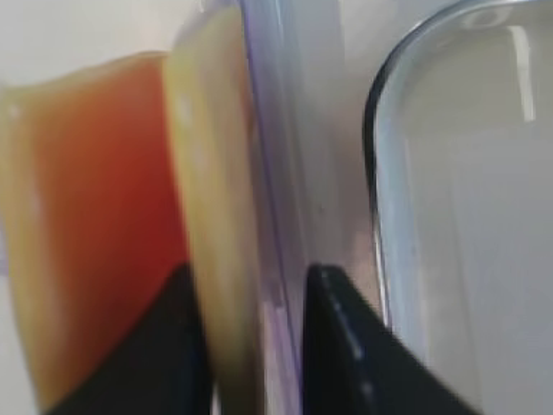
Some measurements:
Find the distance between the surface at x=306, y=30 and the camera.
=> 17.0 centimeters
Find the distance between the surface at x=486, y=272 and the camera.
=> 19.2 centimeters
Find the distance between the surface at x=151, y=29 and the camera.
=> 17.3 centimeters
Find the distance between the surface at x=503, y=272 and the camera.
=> 19.2 centimeters
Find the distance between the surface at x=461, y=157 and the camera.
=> 18.1 centimeters
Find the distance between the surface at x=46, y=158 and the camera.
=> 9.1 centimeters
